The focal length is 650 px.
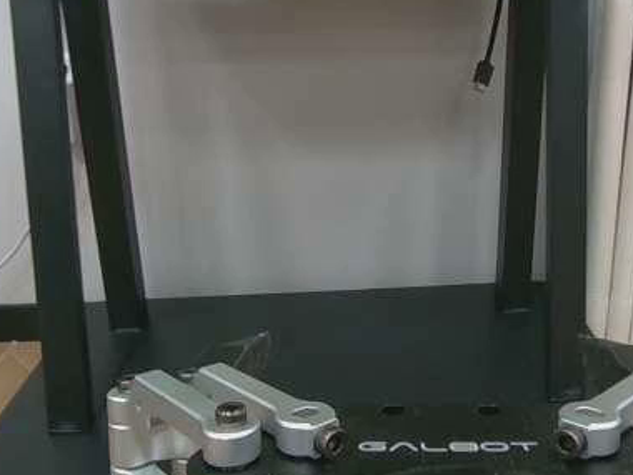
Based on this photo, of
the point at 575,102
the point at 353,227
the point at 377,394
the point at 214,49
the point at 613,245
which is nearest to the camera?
the point at 575,102

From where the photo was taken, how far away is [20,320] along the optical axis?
1.065 m

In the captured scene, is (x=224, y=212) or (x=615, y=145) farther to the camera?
(x=224, y=212)

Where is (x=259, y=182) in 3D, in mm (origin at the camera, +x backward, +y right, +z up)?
(-972, -82, 82)

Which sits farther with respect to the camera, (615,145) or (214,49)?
(214,49)

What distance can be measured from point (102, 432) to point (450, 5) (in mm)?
671

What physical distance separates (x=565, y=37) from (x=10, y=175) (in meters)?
0.785

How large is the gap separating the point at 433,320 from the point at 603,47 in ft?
1.372

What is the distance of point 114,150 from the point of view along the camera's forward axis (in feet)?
2.695

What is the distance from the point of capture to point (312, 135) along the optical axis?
94.2 centimetres

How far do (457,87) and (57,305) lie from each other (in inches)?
22.81

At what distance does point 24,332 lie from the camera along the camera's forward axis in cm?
107.0

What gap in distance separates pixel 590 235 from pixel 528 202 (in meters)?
0.093

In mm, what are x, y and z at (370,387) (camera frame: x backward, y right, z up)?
(-759, 64, -172)

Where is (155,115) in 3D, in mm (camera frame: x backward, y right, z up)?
(-944, -224, 173)

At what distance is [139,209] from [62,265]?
321 millimetres

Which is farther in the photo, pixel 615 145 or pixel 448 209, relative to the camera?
pixel 448 209

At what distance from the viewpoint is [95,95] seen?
794 mm

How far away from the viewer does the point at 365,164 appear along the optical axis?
954 millimetres

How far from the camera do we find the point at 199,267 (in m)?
1.024

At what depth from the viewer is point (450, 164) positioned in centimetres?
94.8

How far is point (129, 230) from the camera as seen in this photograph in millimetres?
866

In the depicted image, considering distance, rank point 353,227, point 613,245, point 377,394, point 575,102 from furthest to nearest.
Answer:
point 353,227
point 613,245
point 377,394
point 575,102
